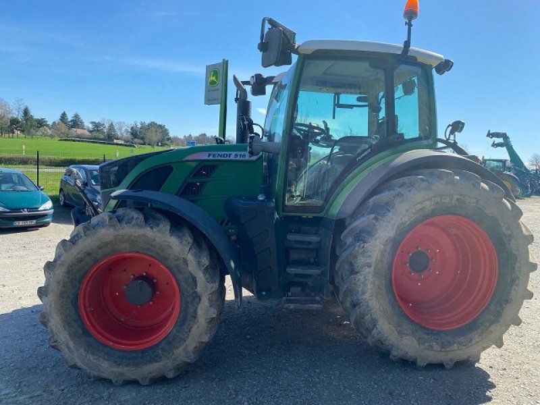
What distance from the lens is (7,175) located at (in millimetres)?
10594

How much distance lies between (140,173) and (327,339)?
2311 mm

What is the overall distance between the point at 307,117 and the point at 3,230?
913cm

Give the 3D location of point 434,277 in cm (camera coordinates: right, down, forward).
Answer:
(143, 66, 354)

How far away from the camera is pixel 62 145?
57656 millimetres

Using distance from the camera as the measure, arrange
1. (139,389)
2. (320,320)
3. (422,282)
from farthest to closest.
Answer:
1. (320,320)
2. (422,282)
3. (139,389)

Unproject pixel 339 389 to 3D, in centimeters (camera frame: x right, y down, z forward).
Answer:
(51, 137, 297)

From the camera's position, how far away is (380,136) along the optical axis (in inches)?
145

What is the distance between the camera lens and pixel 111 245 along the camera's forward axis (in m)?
3.04

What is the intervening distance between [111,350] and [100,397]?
324mm

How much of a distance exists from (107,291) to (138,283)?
0.34 m

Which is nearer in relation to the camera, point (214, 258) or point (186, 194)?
point (214, 258)

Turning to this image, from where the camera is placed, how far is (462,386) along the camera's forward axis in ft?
9.95

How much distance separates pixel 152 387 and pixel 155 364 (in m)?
0.17

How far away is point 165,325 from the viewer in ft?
10.5

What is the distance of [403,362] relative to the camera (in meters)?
3.30

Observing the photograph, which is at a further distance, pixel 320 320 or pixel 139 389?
pixel 320 320

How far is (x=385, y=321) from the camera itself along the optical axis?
311 cm

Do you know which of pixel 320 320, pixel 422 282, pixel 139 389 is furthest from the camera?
pixel 320 320

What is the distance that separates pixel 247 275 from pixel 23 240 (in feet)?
23.8

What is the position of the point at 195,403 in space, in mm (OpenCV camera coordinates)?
(-507, 1370, 2756)

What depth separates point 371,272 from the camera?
3084mm
